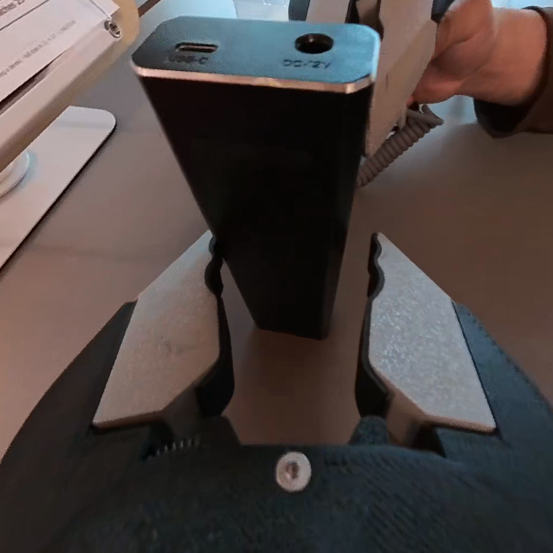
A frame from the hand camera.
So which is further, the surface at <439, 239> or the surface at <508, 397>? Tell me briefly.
Probably the surface at <439, 239>.
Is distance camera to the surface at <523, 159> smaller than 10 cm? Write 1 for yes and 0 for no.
0
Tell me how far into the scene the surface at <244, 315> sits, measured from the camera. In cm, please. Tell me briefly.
About 21.2 cm.
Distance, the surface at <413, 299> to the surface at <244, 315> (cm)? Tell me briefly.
I'd say 13.9 cm.
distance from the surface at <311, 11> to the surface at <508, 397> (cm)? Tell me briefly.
19.7 cm or so.
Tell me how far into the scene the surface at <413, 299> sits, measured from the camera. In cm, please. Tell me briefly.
Maybe 8.9 cm.
